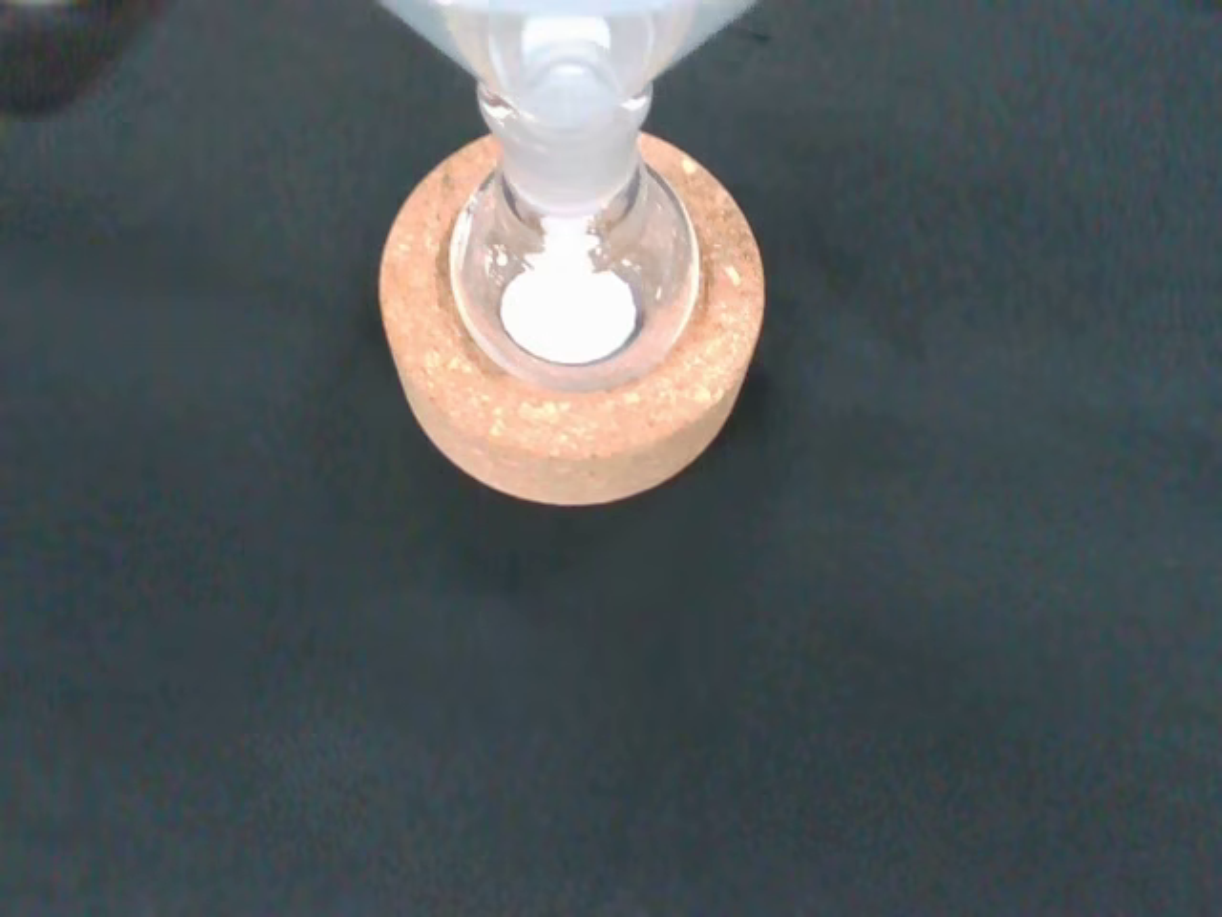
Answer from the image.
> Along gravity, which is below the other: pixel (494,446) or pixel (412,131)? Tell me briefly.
Pixel (412,131) is lower.
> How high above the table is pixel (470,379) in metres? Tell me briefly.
It's 0.027 meters up.
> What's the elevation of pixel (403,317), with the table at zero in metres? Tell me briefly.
It's 0.027 meters up.
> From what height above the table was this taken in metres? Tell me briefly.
It's 0.239 meters up.
